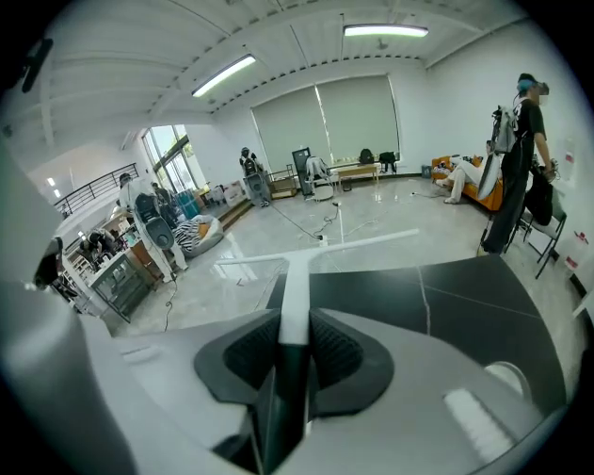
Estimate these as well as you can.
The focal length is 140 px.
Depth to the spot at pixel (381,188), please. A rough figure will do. Approx. 274 cm
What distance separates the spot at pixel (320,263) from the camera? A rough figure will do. Approx. 141 cm
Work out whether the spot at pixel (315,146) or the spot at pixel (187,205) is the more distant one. The spot at pixel (187,205)
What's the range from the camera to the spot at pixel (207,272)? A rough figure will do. Approx. 176 cm
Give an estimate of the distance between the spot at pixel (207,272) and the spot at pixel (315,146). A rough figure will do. Approx. 381 cm
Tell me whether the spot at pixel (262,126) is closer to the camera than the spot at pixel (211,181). Yes
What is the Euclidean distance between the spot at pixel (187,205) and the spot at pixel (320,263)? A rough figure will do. Approx. 487 cm
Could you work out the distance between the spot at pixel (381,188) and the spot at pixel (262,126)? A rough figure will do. Approx. 350 cm
